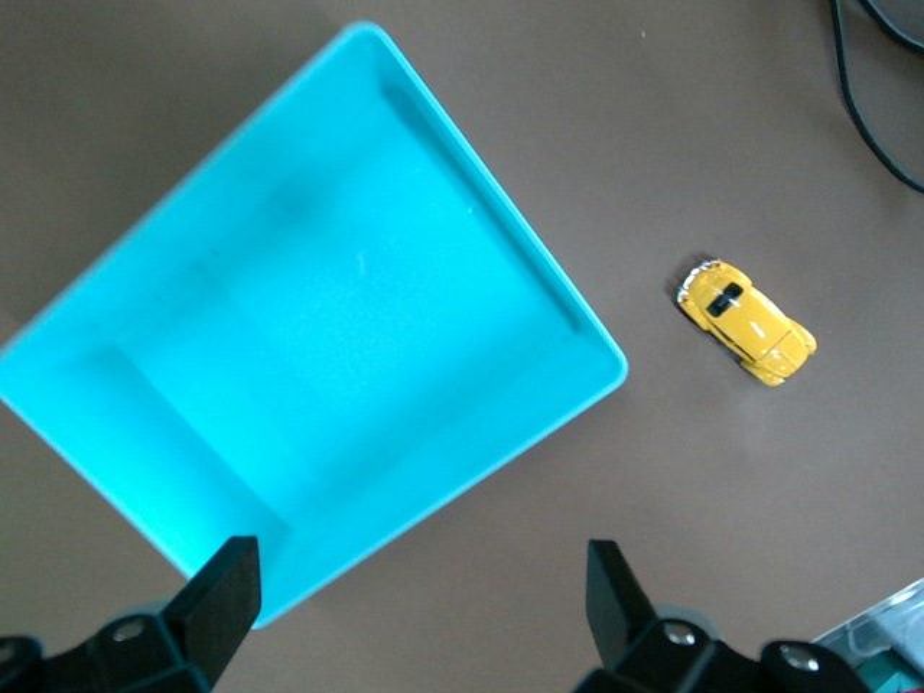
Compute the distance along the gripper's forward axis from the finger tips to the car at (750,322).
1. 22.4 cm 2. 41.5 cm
1.

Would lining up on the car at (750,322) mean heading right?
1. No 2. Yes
2.

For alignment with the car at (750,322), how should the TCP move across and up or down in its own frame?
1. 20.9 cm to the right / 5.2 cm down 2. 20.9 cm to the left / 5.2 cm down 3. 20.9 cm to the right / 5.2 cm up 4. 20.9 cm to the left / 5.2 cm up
3.

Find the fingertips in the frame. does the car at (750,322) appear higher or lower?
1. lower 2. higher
2.

